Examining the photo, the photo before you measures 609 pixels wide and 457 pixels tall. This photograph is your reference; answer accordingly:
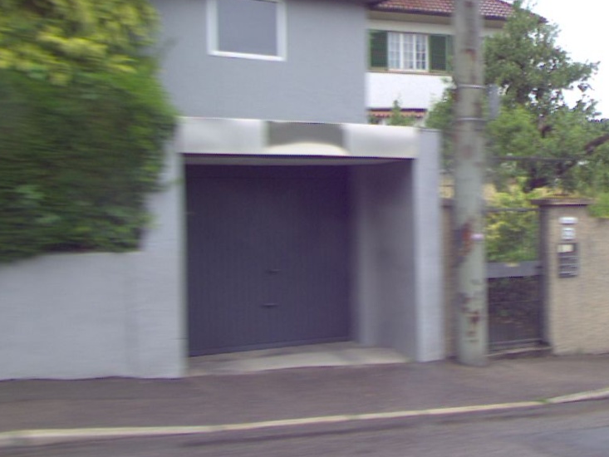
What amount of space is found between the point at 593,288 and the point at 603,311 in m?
0.36

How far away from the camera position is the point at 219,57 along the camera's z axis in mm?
10667

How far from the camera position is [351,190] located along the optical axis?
1068cm

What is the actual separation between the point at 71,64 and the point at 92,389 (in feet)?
9.83

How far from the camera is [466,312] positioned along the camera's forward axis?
9.61 m

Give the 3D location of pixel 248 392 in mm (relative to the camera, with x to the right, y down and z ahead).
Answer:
(-526, 1517, 7958)

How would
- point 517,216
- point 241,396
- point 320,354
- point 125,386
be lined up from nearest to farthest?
point 241,396 < point 125,386 < point 320,354 < point 517,216

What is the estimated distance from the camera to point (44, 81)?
8.10 metres

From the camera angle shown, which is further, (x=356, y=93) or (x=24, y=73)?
(x=356, y=93)

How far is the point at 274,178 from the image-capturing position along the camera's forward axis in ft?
34.2

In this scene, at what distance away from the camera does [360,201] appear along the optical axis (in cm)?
1053

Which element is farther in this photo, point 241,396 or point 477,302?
point 477,302

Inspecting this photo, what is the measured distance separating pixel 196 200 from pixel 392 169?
238cm

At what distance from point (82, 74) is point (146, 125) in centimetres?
74

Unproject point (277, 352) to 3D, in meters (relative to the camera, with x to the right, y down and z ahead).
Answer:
(-0.30, 1.39, 9.57)

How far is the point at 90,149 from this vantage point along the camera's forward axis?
8.16 metres

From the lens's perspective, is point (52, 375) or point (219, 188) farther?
point (219, 188)

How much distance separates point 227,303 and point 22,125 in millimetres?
3347

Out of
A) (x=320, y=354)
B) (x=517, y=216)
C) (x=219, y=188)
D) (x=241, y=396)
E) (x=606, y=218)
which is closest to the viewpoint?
(x=241, y=396)

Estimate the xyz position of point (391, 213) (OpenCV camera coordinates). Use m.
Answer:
(1.10, -0.18, 10.18)

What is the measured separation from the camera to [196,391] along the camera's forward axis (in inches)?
307

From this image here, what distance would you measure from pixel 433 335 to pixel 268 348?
2.00 meters

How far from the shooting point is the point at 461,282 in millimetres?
9636
